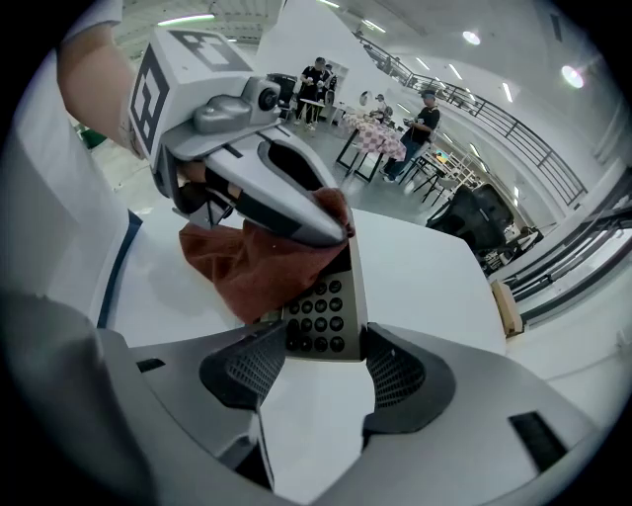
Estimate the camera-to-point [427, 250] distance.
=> 390 millimetres
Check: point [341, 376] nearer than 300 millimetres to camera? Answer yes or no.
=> yes
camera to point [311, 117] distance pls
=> 2672 millimetres
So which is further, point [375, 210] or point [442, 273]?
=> point [375, 210]
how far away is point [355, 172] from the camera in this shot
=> 2335 millimetres
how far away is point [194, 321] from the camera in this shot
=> 147 millimetres
